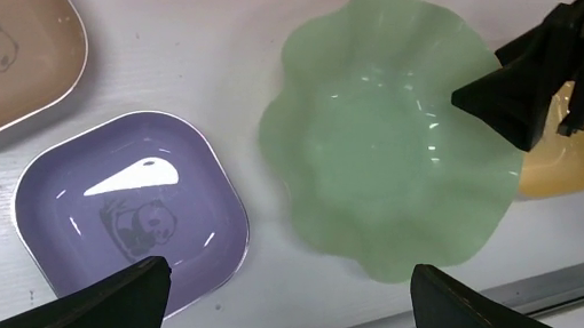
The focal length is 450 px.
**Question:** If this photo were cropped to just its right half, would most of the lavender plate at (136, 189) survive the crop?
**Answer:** no

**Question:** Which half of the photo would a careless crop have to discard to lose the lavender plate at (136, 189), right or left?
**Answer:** left

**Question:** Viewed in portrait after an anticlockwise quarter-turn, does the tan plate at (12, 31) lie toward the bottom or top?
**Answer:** bottom

